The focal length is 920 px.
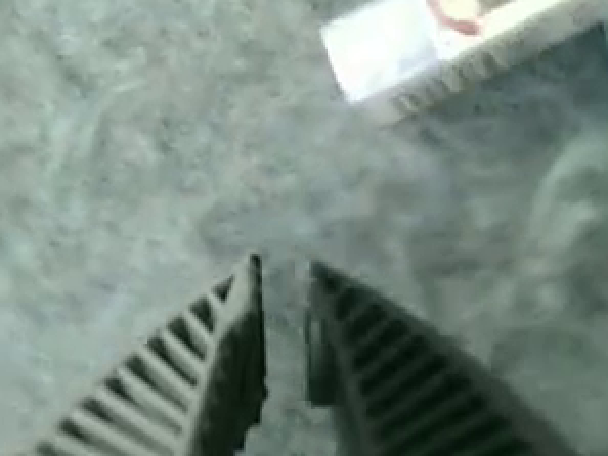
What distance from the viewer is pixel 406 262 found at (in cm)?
15.5

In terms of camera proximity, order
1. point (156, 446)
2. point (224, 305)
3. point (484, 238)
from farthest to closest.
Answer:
point (484, 238), point (224, 305), point (156, 446)

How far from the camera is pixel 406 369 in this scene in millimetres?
112

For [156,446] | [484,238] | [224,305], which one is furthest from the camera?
[484,238]

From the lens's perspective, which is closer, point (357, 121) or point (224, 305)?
point (224, 305)

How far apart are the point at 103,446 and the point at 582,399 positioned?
0.08 metres

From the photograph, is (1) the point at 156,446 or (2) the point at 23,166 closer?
(1) the point at 156,446

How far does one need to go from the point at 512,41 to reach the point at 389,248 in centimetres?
4.0

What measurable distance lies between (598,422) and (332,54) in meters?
0.07

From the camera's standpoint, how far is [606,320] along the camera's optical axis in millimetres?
149

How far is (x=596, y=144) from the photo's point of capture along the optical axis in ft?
0.51

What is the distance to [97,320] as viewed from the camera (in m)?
0.16

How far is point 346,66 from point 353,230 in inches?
1.11

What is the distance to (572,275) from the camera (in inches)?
5.95

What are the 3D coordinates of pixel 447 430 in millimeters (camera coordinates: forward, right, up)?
(100, 16, -22)

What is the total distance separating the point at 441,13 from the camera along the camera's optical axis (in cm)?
14.6

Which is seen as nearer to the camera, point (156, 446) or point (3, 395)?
point (156, 446)

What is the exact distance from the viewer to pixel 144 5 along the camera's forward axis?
17.1 centimetres

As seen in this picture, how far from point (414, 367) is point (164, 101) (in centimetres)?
7.8

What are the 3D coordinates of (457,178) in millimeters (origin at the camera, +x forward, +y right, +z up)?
(157, 26, 8)

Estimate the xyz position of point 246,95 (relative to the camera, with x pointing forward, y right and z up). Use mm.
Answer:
(165, -10, 24)

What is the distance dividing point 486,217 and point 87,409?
7.7 cm

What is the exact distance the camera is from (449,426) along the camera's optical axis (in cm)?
10.1
